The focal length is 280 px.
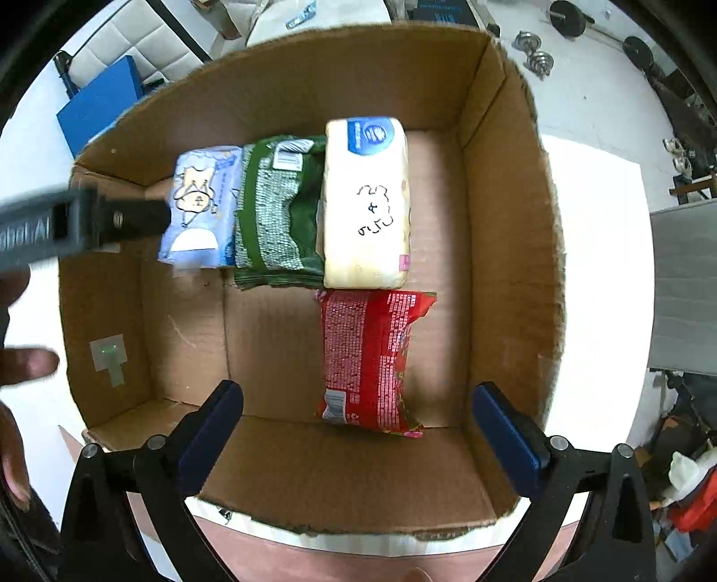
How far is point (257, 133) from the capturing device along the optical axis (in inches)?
6.94

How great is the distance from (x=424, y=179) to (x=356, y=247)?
0.310 feet

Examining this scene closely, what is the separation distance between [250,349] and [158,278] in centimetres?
13.1

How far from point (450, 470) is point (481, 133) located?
0.216 m

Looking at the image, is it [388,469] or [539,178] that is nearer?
[539,178]

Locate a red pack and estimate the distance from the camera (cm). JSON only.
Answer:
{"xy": [370, 357], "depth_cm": 17.5}

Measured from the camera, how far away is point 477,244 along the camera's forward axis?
0.171 meters

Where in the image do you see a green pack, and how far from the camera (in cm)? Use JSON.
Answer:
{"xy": [279, 211], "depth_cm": 16.3}

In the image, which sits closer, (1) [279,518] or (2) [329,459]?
(1) [279,518]

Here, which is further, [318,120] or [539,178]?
[318,120]

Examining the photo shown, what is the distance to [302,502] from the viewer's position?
12.7cm

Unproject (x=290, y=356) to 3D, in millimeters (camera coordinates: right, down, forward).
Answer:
(-56, 45, 218)

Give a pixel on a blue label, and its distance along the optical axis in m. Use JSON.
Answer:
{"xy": [370, 136], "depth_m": 0.128}

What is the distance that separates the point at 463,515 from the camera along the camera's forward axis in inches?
4.26

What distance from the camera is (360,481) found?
14.8 centimetres

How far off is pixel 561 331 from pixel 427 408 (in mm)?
145

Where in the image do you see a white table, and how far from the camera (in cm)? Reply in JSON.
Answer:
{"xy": [595, 277], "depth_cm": 18.4}

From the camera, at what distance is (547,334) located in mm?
95

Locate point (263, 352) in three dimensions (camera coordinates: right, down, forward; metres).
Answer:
(-0.080, 0.043, 0.221)

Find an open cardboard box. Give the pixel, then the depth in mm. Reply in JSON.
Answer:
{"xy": [506, 232], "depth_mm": 127}

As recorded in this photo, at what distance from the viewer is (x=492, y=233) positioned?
5.69 inches

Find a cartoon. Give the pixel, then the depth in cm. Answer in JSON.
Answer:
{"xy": [201, 207], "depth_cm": 18.2}

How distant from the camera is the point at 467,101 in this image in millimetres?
137
